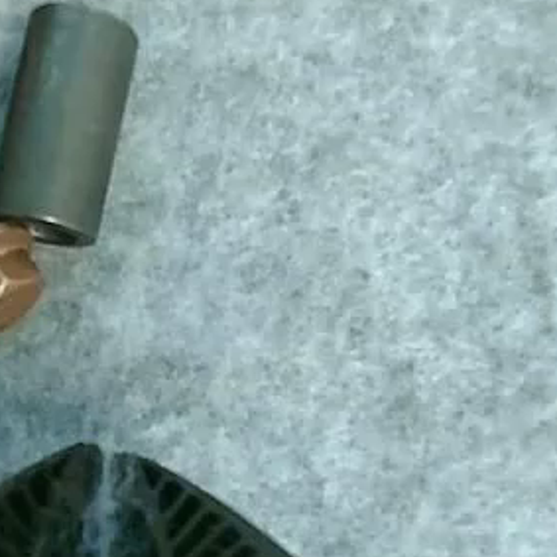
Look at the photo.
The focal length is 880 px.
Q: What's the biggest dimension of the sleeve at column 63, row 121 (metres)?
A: 0.036
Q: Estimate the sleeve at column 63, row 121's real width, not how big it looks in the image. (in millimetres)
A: 17
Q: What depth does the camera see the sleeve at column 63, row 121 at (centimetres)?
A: 13.2
